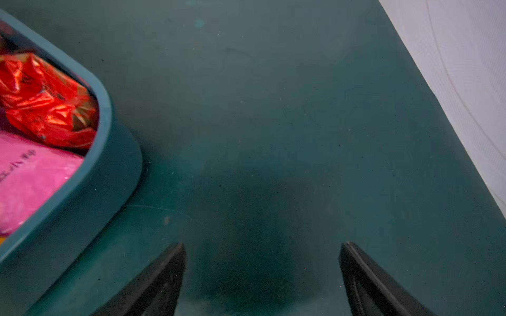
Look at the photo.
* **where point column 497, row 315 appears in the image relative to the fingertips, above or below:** below
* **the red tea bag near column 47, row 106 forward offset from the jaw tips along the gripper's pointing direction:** 1.9 inches
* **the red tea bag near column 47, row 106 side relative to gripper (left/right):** left
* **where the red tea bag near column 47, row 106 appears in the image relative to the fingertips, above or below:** above
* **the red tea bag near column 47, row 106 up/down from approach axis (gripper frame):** up: 2.5 inches
